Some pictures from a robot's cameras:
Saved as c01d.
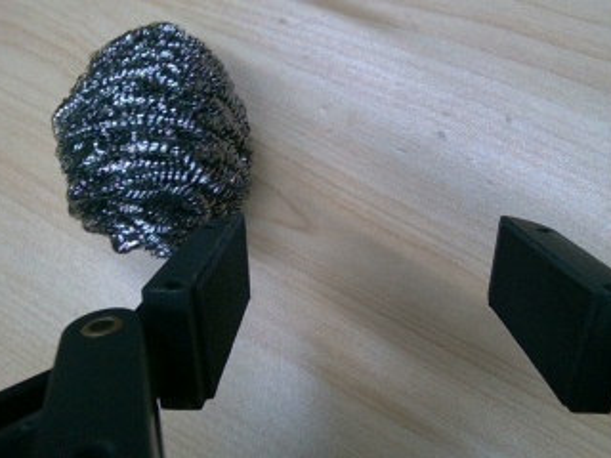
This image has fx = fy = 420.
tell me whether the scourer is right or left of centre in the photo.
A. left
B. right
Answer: A.
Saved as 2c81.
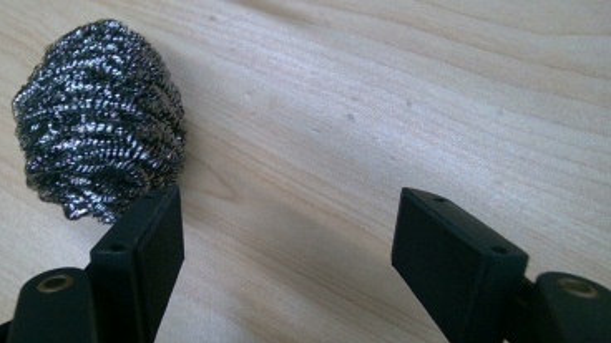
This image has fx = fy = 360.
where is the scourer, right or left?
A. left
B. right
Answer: A.
